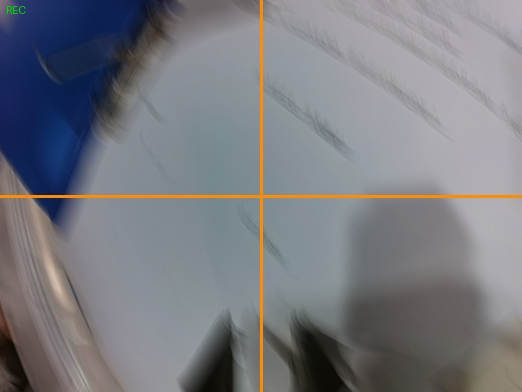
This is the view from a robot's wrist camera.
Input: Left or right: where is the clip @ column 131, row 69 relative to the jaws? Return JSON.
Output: {"estimate": "left"}
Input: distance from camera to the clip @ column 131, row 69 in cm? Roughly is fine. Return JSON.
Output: {"estimate_cm": 14}
